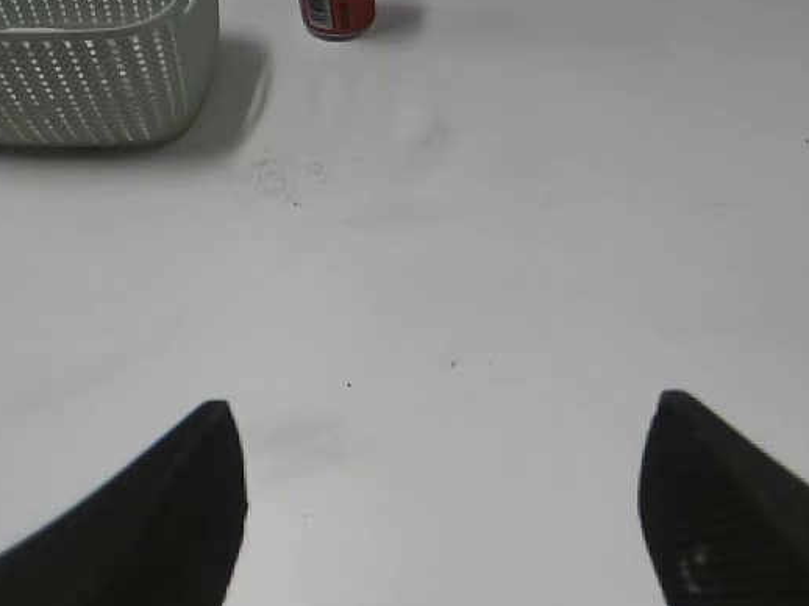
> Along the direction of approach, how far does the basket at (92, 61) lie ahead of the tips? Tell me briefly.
It's 0.332 m.
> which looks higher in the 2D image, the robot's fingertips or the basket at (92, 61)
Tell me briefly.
In the 2D image, the basket at (92, 61) appears higher than the robot's fingertips.
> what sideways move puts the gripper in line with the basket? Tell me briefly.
Close to 0.182 m to the left.
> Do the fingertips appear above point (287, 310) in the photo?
No.
